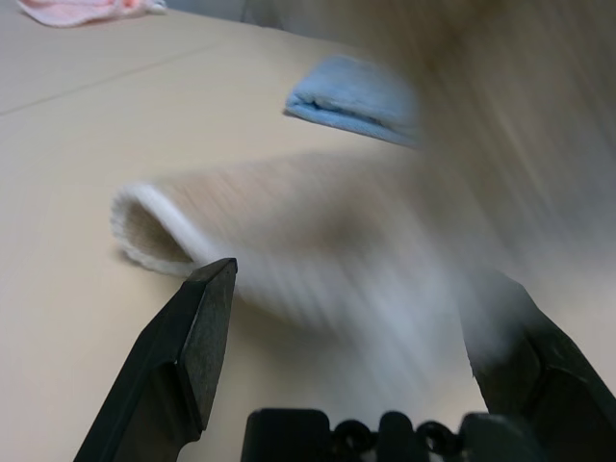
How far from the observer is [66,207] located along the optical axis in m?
0.274

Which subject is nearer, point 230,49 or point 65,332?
point 65,332

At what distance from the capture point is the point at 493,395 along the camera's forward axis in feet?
0.299

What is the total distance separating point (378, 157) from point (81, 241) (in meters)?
0.265

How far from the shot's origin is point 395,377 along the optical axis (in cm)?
18.5

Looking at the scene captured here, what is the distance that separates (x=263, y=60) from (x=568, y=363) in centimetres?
64.7

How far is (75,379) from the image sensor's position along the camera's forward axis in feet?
0.569

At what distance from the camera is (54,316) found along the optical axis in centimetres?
19.9

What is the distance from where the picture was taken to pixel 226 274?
0.113m

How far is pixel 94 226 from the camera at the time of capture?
0.849ft

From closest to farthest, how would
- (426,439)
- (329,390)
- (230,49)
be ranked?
(426,439) → (329,390) → (230,49)

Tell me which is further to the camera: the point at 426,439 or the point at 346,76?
the point at 346,76

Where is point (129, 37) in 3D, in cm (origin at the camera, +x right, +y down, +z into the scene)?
(-31.4, -34.9, 65.3)

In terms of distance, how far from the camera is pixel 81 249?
0.241 meters

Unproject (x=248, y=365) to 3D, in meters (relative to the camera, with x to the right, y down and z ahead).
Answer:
(-0.029, 0.063, 0.182)

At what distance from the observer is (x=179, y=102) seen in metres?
0.446

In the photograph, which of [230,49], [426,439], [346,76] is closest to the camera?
[426,439]

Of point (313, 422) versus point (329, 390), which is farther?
point (329, 390)

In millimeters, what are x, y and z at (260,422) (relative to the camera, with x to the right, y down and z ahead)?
(-8, 31, 63)

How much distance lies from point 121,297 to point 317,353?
4.52 inches

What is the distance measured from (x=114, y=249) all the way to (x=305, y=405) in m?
0.159

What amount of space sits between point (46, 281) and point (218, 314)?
17.2 cm

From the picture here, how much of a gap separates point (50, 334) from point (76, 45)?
0.585m
